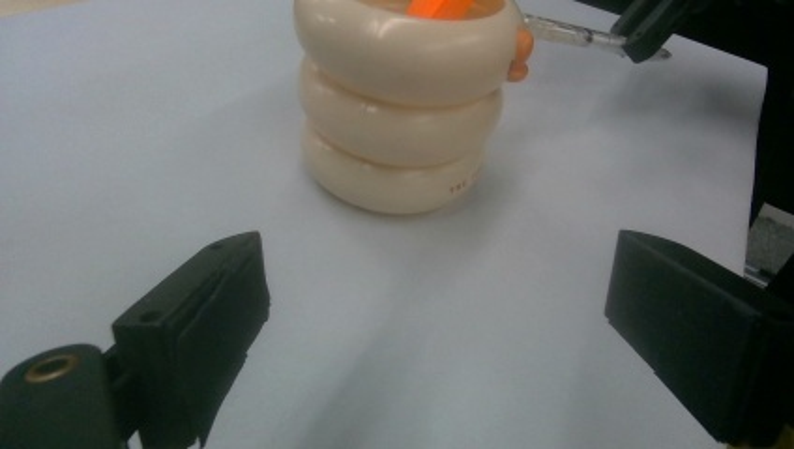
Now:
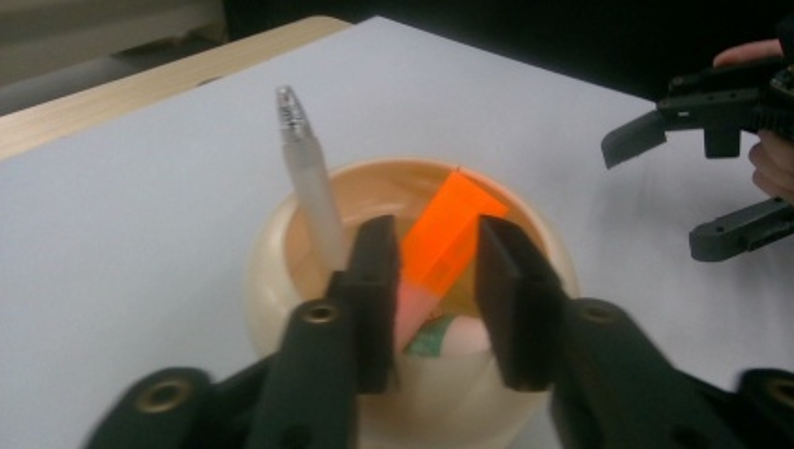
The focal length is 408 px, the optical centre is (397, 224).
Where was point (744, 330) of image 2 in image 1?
[674, 166]
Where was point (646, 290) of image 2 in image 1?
[601, 136]
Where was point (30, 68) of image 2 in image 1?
out of view
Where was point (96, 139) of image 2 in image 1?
[148, 0]
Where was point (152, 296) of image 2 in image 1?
[203, 99]
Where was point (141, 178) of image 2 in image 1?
[188, 29]
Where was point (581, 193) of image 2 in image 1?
[559, 74]
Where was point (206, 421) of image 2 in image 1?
on the gripper
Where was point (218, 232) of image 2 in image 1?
[253, 67]
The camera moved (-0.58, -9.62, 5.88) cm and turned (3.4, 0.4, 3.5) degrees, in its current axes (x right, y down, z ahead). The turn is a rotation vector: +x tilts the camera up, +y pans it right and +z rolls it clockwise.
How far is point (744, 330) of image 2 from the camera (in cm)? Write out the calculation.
Match in image 1: (674, 166)
Lens distortion: small
Corrected for the turn = (674, 166) rotated by (-3.4, -0.4, -3.5) degrees = (664, 174)
Disparity in y = 174 − 330 = -156 px
Pixels from centre = 174 − 224 = -50 px
Depth = (focal length × move down − pixels from centre × move ahead) ÷ disparity = (408 × (-9.62) − (-50) × 5.88) ÷ (-156) = (-3924.96 − (-294)) ÷ (-156) = -3630.96 ÷ (-156) = 23.3 cm
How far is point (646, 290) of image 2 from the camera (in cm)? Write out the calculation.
Match in image 1: (601, 136)
Lens distortion: small
Corrected for the turn = (601, 136) rotated by (-3.4, -0.4, -3.5) degrees = (590, 149)
Disparity in y = 149 − 290 = -141 px
Pixels from centre = 149 − 224 = -75 px
Depth = (focal length × move down − pixels from centre × move ahead) ÷ disparity = (408 × (-9.62) − (-75) × 5.88) ÷ (-141) = (-3924.96 − (-441)) ÷ (-141) = -3483.96 ÷ (-141) = 24.7 cm
